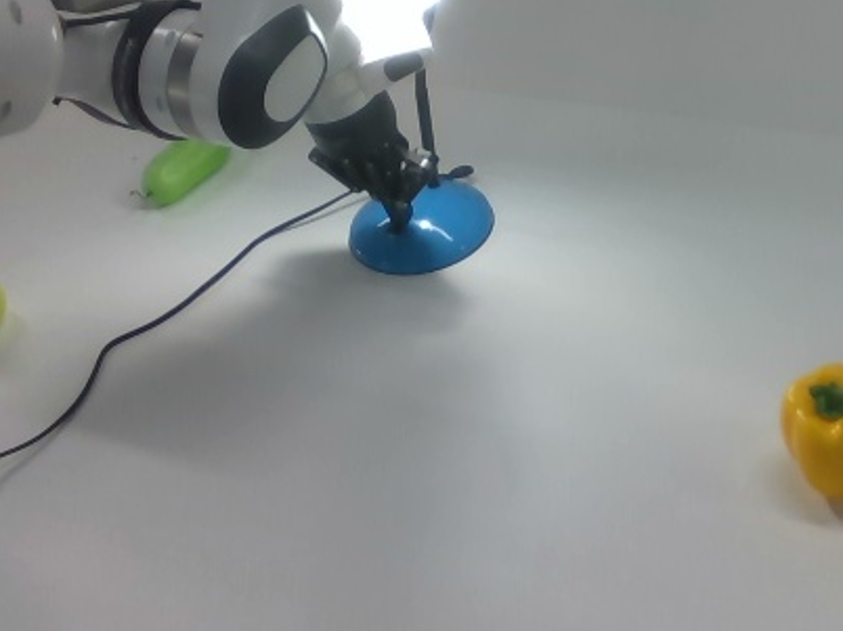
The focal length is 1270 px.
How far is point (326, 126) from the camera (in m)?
1.045
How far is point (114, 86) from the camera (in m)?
0.929
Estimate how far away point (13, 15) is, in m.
0.698
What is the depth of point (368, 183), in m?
1.139
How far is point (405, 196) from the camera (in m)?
1.135
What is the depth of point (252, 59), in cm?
89.4
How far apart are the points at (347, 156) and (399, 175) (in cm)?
8.9
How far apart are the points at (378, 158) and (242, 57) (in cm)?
23.4
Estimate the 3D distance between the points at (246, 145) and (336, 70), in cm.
11.1
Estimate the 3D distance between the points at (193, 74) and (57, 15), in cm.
16.2
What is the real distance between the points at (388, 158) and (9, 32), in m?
0.442
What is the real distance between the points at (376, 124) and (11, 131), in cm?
37.8
